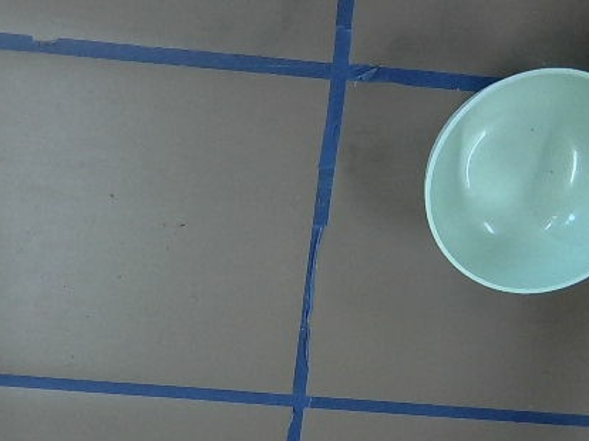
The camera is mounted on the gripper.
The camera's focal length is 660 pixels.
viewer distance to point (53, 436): 0.49 meters.
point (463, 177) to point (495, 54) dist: 0.08 meters.
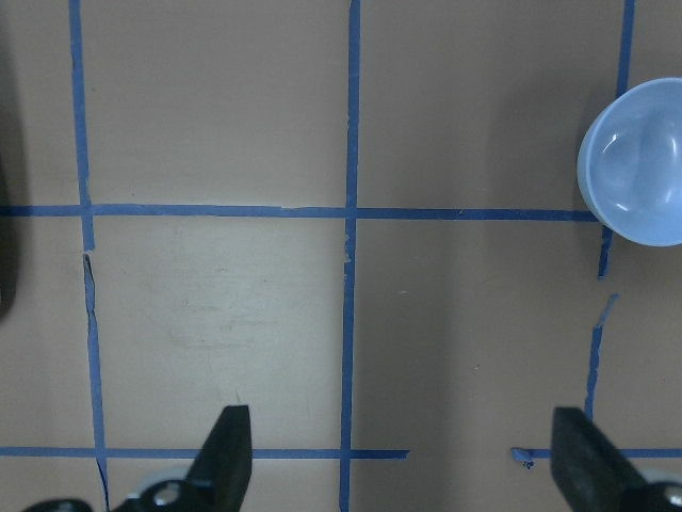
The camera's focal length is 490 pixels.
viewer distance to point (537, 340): 0.48 meters.
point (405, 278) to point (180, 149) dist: 0.24 meters.
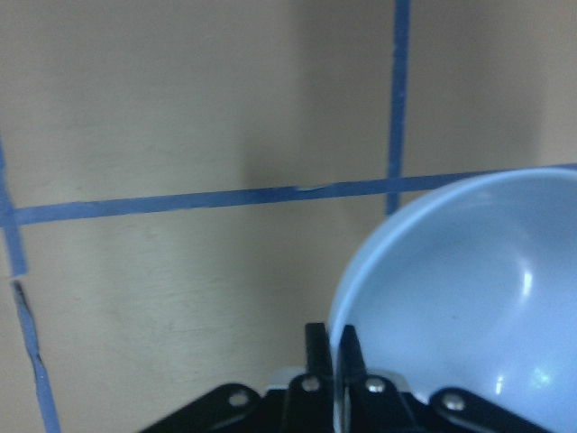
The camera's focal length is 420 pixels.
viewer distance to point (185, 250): 0.27 meters.
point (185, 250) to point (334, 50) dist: 0.15 meters.
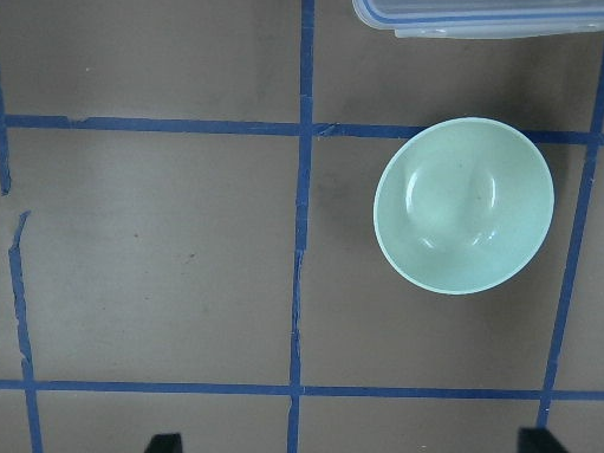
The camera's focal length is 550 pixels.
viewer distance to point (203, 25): 0.43 meters.
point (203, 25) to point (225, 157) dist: 0.10 meters.
